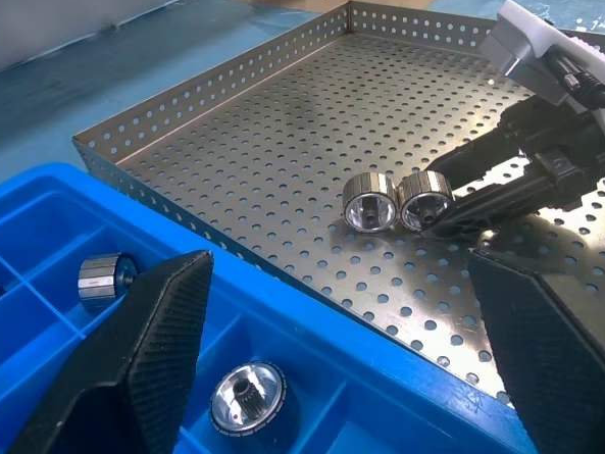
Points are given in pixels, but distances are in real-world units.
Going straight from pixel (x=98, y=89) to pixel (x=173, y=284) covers forty-eight centimetres.
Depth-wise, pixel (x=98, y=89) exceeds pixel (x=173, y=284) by thirty-nine centimetres.
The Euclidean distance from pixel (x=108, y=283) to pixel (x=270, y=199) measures thirteen centimetres.
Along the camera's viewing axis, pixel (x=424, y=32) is forty-seven centimetres out.
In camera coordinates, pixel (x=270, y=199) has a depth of thirty centimetres.
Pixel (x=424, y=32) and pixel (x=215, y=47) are twenty-seven centimetres apart.
